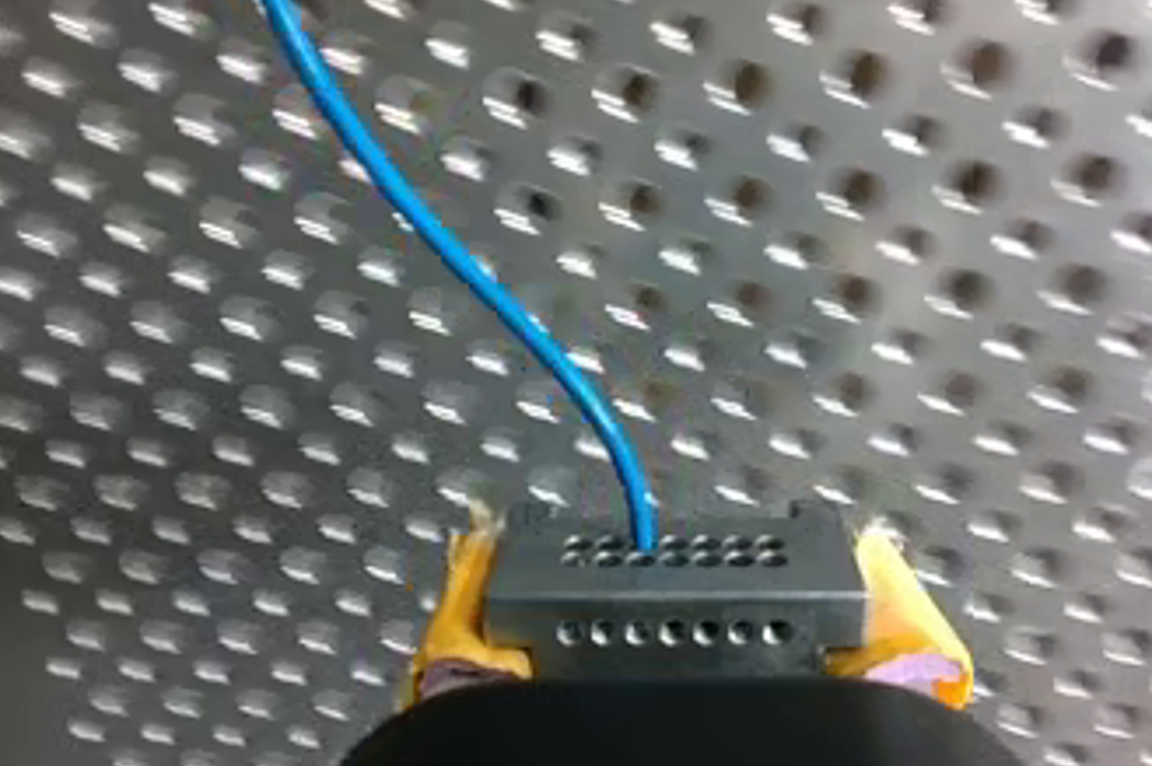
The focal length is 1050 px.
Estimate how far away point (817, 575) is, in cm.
11.4
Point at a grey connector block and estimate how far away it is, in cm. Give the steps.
Position in the image: (737, 603)
Opposite edges: (488, 592), (862, 588)
Span in pixels = √((862 - 488)² + (592 - 588)²) = 374 px
True span ≈ 4.0 cm
Depth = focal length × true span / span in pixels = 1050 × 4.0 / 374 = 11.2 cm
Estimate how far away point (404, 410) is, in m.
0.22
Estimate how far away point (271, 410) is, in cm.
22.7
